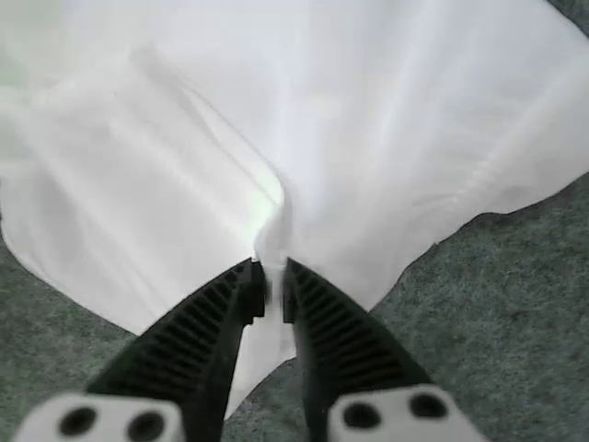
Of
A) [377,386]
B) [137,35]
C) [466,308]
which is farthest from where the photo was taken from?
[466,308]

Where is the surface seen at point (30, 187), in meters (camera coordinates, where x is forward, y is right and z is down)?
(0.149, -0.092, -0.010)

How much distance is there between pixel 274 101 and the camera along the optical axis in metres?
0.137

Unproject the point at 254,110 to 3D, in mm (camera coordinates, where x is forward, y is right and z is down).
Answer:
(138, -12, -35)

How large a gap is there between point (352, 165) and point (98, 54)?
9.0cm

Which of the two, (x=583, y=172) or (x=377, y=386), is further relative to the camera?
(x=583, y=172)

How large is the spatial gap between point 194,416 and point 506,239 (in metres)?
0.131

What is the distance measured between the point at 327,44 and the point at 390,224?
0.206 feet

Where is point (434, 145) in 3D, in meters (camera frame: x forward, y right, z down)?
(0.138, 0.048, -0.023)

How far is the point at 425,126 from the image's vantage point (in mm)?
137

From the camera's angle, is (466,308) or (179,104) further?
(466,308)

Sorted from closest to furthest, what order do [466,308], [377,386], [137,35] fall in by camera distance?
[377,386] < [137,35] < [466,308]

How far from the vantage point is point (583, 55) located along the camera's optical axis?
12.9cm

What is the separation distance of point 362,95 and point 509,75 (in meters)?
0.046

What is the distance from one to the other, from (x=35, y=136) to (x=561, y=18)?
0.173 m

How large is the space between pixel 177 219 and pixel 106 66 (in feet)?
0.179

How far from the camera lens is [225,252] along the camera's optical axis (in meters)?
0.149

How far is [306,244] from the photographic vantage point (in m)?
0.146

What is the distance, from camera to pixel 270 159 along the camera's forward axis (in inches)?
5.59

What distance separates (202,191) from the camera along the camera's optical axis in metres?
0.145

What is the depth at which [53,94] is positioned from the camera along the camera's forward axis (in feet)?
0.452

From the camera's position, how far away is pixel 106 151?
14.4cm

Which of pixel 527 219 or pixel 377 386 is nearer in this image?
pixel 377 386
